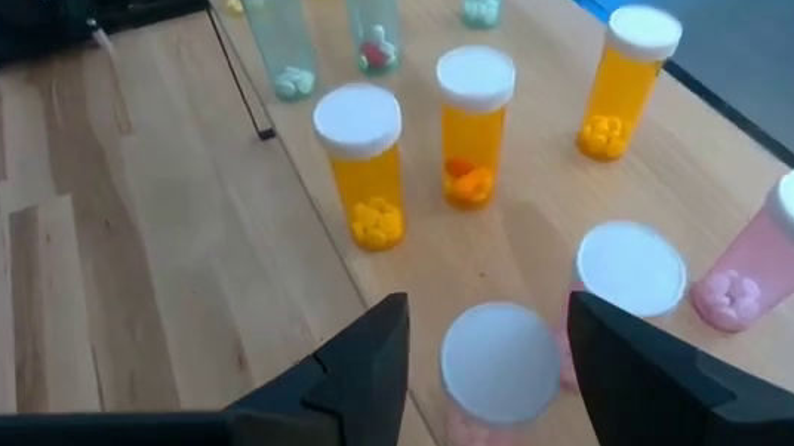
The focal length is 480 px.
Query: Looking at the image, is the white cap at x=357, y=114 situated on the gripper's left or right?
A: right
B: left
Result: B
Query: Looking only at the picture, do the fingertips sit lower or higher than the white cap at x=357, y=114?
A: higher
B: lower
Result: B
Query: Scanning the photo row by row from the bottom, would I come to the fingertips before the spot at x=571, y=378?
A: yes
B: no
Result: B
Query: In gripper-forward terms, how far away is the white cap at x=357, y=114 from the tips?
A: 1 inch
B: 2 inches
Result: B
